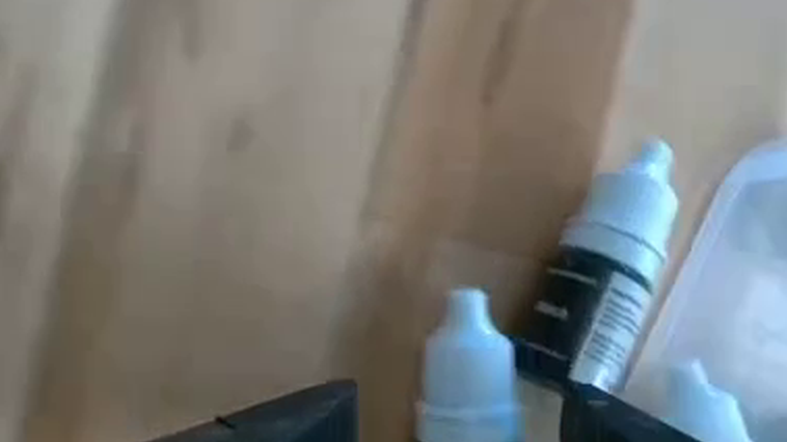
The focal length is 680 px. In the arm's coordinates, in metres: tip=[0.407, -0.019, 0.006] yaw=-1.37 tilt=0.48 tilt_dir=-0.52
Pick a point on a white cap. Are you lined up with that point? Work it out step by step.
White cap: pixel (468, 424)
Spot straight below the gripper: (472, 411)
Offset right in the picture: about -0.004 m
Offset up in the picture: about 0.000 m
Picture right, in the arm's axes = (cos(yaw), sin(yaw)) = (cos(-1.37), sin(-1.37)) = (0.199, -0.980)
Picture up, in the arm's axes = (-sin(yaw), cos(yaw)) = (0.980, 0.199)
Move = offset right * picture right + offset up * picture up = -0.004 * (0.199, -0.980) + 0.000 * (0.980, 0.199) = (-0.001, 0.004) m
Goal = tip + move = (0.407, -0.019) + (-0.001, 0.004) = (0.406, -0.015) m
Length of the move = sqrt((-0.001)^2 + 0.004^2) = 0.004 m
Lined up (within 0.02 m)? 0.004 < 0.02, so yes
